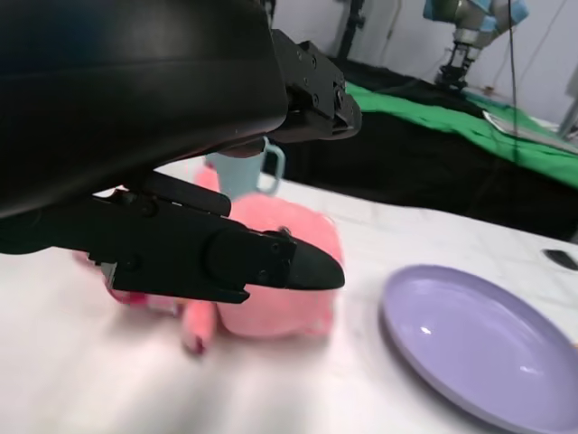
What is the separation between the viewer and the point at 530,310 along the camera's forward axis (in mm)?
402

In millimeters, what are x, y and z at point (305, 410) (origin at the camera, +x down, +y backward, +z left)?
(141, -259, -9)

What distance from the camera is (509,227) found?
3.011 ft

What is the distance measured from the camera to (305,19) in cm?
218.6

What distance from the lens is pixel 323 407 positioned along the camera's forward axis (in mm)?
266

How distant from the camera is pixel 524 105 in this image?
234.4 cm

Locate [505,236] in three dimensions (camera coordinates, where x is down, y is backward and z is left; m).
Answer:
(0.034, -0.628, -0.373)

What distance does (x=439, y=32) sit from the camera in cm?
215.2

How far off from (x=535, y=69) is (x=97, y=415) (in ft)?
9.342

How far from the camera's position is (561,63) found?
2237 millimetres

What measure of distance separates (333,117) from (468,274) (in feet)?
1.213

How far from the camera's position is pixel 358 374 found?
29.9 cm

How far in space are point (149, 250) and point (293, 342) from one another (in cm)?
25.1

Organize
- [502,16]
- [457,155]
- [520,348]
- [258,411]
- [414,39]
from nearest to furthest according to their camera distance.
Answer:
[258,411] < [520,348] < [457,155] < [502,16] < [414,39]

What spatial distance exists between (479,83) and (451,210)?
1.459 meters

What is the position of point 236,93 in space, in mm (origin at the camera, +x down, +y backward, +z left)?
(-26, -74, 12)

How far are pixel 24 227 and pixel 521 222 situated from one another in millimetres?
1055

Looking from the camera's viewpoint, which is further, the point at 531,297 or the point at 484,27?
the point at 484,27

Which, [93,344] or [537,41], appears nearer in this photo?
[93,344]

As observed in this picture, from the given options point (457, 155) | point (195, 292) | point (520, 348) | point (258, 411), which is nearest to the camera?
point (195, 292)

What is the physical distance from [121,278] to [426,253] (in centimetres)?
48.6

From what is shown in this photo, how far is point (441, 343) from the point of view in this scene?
0.351 metres

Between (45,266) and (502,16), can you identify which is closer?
(45,266)
